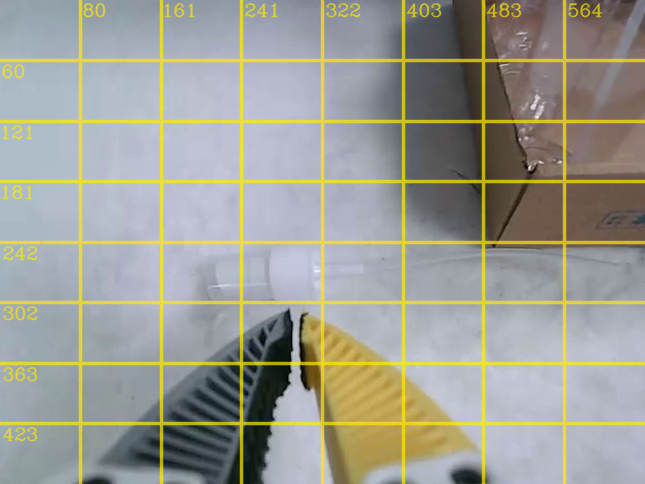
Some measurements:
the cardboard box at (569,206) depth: 163mm
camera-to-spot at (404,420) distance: 92mm
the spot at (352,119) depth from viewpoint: 228mm
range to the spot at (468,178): 206mm
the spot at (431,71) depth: 238mm
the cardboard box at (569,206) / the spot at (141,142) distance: 194mm
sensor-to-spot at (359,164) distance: 215mm
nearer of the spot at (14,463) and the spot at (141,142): The spot at (14,463)
